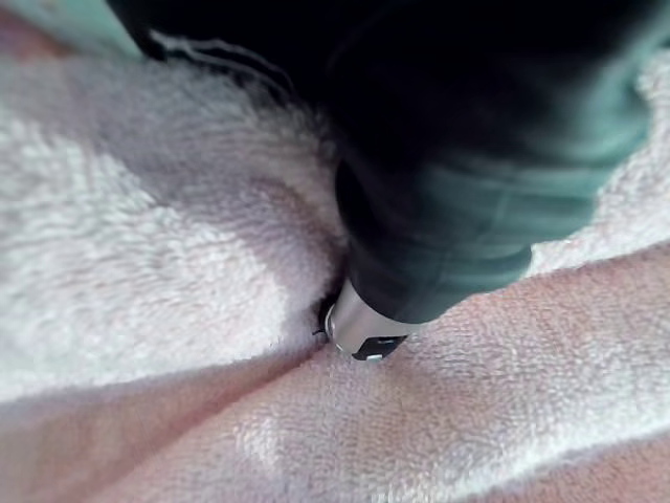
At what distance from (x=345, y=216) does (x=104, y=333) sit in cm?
7.8

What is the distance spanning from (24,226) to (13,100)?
32 mm

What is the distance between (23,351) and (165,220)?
2.28 inches

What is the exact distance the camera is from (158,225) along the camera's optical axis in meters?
0.084

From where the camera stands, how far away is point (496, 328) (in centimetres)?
9.0

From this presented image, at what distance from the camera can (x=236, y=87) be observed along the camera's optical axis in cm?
7.5

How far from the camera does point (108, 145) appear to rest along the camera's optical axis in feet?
0.256

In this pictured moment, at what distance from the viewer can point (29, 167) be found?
8.7 cm

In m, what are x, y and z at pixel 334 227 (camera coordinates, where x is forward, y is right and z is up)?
(0.092, -0.002, 0.010)

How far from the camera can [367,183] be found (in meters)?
0.070

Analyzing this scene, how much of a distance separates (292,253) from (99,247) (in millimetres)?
51

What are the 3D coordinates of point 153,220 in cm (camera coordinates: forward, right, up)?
(8.3, -5.0, 1.1)

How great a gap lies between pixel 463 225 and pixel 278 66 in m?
0.054

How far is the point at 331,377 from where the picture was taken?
0.098 metres

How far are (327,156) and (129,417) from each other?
3.94 inches

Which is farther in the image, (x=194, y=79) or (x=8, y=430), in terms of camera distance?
(x=8, y=430)

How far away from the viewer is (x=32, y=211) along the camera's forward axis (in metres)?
0.086

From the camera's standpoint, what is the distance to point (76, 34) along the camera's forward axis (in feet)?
0.220

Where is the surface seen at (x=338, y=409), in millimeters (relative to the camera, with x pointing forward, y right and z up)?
(94, -1, -43)
